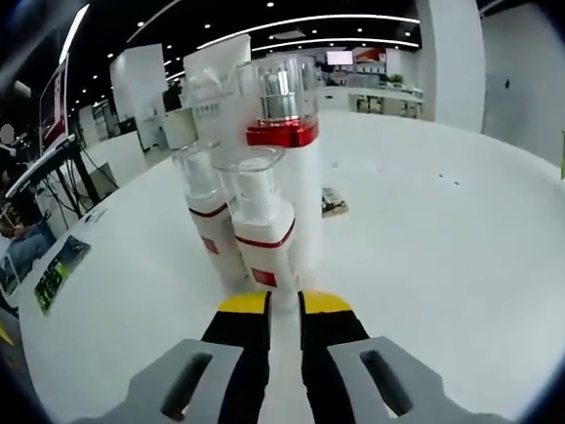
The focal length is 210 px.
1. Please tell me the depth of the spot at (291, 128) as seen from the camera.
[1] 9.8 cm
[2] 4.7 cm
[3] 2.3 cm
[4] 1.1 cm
[1]
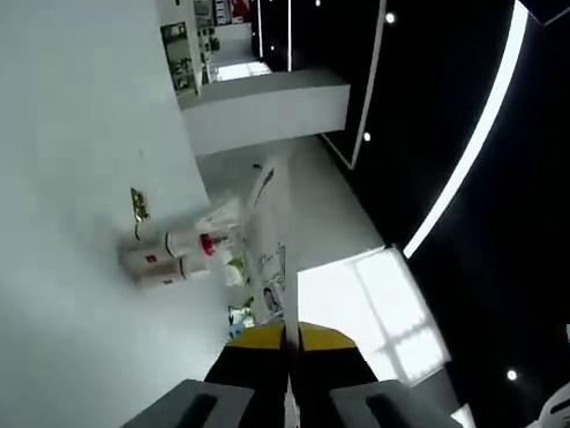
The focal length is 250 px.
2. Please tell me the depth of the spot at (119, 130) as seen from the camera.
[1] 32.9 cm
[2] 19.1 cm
[1]
